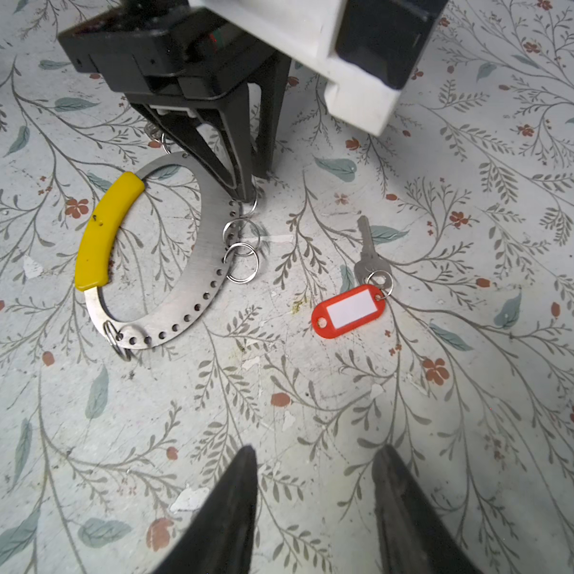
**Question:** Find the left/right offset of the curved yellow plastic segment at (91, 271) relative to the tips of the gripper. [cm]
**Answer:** Laterally, the curved yellow plastic segment at (91, 271) lies away from the gripper tips by 13 cm left.

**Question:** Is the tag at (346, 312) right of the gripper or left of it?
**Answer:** To center on the tag at (346, 312), the arm must translate right.

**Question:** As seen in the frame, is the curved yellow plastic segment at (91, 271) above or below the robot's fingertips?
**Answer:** The curved yellow plastic segment at (91, 271) appears above the robot's fingertips in the frame.

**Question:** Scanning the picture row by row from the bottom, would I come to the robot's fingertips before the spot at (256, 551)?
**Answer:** No.

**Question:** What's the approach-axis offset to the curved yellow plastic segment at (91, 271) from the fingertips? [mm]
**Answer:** The forward distance from the fingertips along the approach axis to the curved yellow plastic segment at (91, 271) is 116 mm.

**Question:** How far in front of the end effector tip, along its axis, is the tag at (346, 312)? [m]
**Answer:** Projected onto the approach axis, the distance from the fingertips to the tag at (346, 312) comes to 0.11 m.

